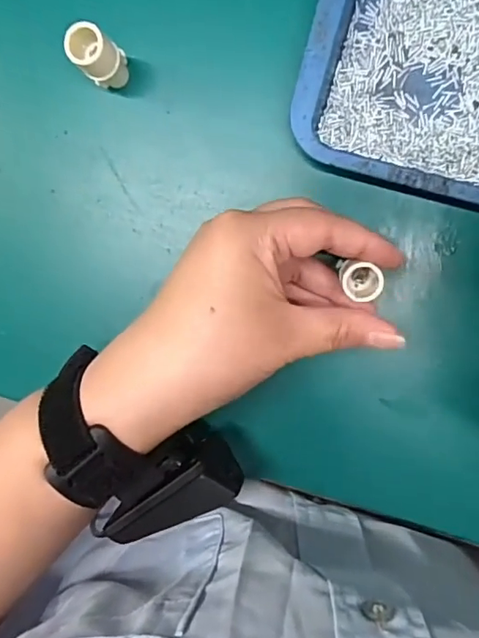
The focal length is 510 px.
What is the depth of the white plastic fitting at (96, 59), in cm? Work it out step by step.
Edge pixels: (67, 28), (127, 84)
True span ≈ 4.1 cm
Apparent span = √((127 − 67)² + (84 − 28)²) = 82 px
Distance from the camera = focal length × true span ÷ apparent span = 510 × 4.1 ÷ 82 = 25.5 cm
